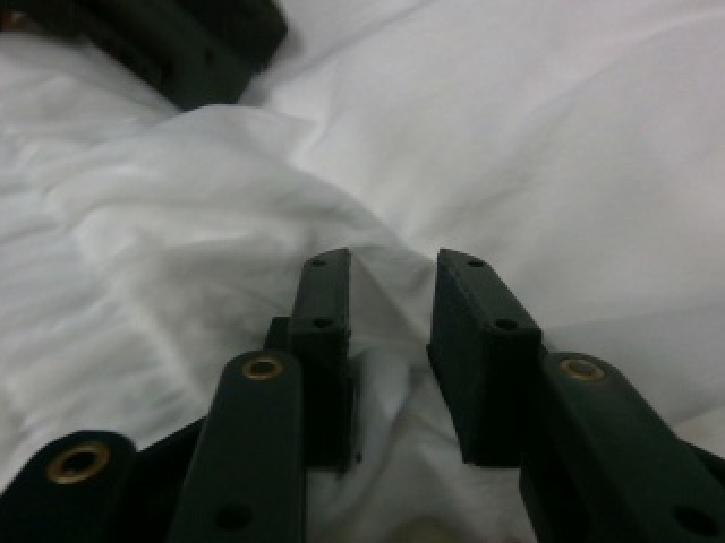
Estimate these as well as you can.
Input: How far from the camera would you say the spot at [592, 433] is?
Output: 2.3 inches
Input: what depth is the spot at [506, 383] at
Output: 3.0 inches
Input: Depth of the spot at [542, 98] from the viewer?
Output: 6.5 inches
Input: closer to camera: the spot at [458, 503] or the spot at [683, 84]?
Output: The spot at [458, 503]
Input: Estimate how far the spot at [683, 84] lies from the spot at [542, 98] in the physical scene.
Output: 1.6 inches
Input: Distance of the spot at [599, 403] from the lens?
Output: 2.5 inches
